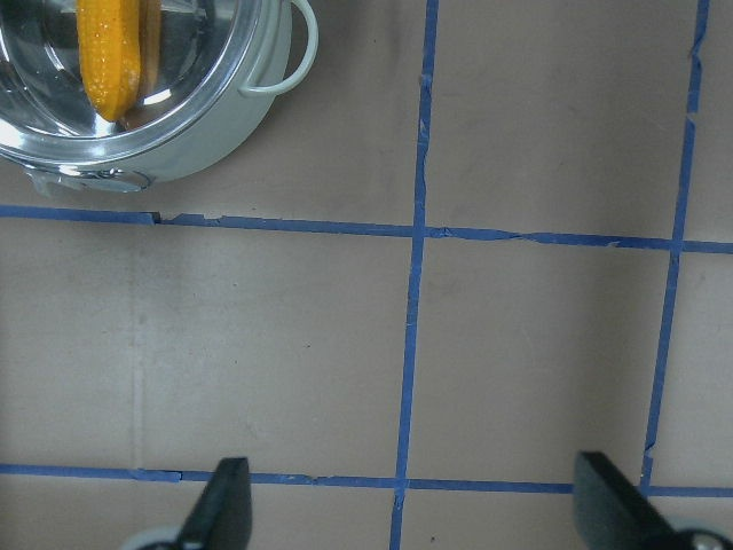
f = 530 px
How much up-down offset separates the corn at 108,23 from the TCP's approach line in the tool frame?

up by 211 mm

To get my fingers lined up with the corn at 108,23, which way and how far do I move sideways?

left by 191 mm

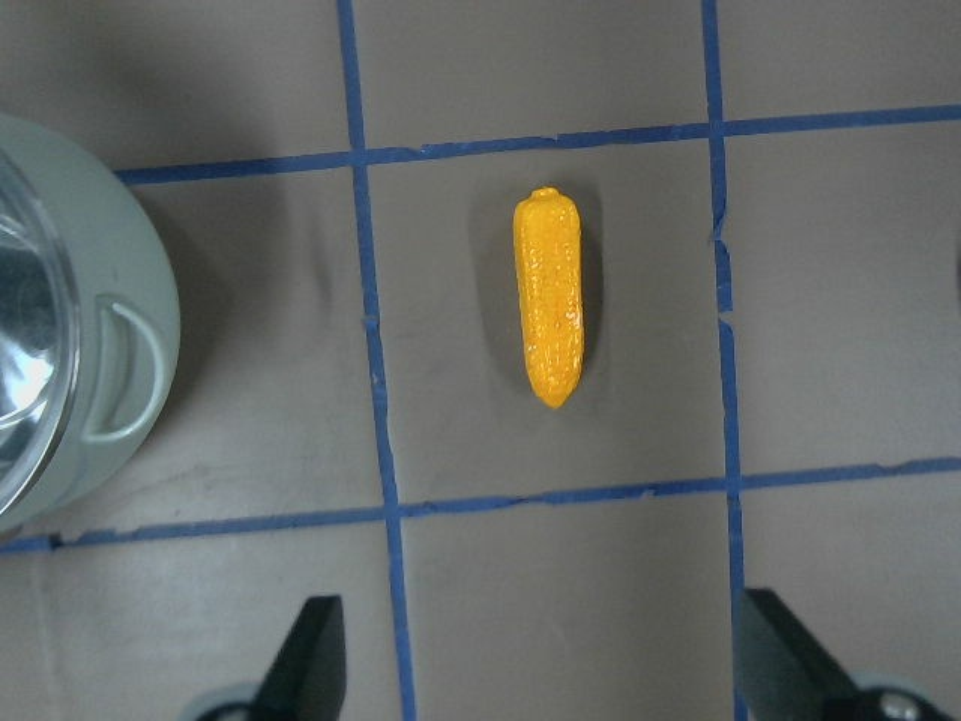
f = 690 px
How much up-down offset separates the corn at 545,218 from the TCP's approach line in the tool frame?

up by 120 mm

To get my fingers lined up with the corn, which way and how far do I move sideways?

right by 25 mm

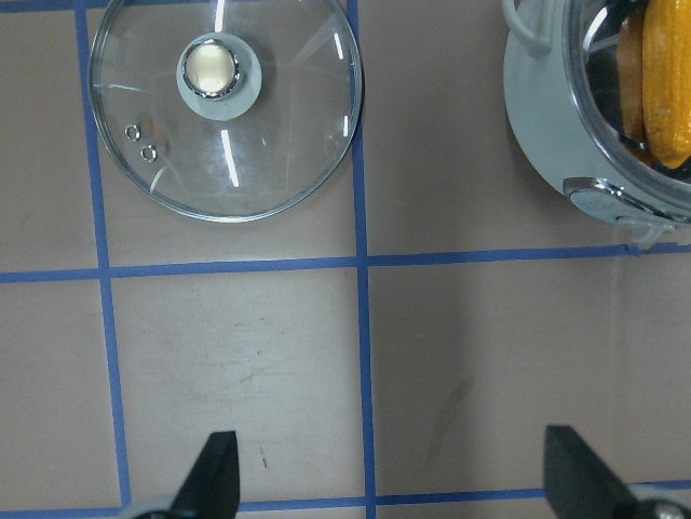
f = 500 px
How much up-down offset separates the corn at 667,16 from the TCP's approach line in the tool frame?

up by 215 mm

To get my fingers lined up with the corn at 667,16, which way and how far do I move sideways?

right by 224 mm

